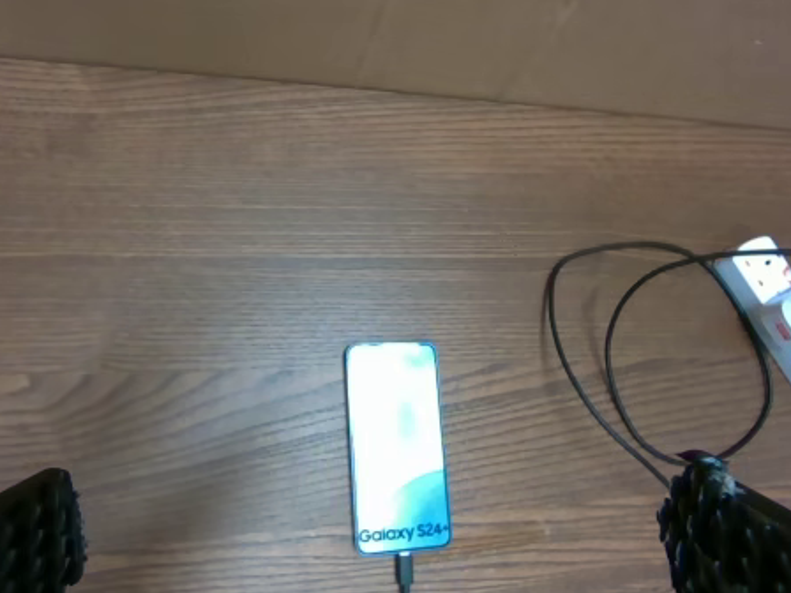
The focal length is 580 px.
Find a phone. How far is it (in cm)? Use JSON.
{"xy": [399, 479], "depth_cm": 44.1}
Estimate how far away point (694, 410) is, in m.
0.529
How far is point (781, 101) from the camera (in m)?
0.589
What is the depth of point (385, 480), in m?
0.438
